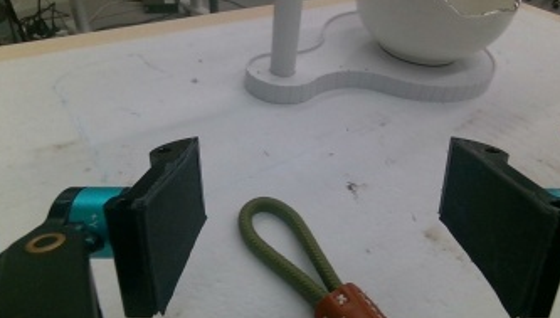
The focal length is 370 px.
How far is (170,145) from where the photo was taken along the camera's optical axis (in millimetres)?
97

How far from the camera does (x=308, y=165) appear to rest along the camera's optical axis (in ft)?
0.74

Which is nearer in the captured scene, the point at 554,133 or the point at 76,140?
the point at 76,140

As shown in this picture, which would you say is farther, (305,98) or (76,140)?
(305,98)

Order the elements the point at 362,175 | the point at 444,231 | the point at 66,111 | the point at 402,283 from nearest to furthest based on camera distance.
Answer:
the point at 402,283 → the point at 444,231 → the point at 362,175 → the point at 66,111

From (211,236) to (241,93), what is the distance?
0.14 meters

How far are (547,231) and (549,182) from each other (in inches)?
8.25

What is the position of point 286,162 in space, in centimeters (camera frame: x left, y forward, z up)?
(-0.4, 22.7, -0.2)

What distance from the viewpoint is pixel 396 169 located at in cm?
23.1

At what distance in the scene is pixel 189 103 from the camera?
0.27 meters

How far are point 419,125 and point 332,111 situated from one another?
0.219ft

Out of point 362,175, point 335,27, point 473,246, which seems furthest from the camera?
point 335,27

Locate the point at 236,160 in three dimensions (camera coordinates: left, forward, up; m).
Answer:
(0.027, 0.224, -0.001)

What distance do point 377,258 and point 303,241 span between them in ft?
0.12

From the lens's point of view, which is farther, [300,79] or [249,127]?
[300,79]

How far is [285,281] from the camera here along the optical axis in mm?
165

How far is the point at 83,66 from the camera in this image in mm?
292

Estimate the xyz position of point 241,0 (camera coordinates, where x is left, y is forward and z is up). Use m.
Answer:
(0.225, 2.118, 0.922)

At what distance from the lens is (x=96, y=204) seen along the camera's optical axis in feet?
0.26

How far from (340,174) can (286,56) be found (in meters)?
0.10

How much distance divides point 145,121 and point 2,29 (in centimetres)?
137.5

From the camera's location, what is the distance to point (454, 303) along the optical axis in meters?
0.17

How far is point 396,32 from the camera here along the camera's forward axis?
29.3cm
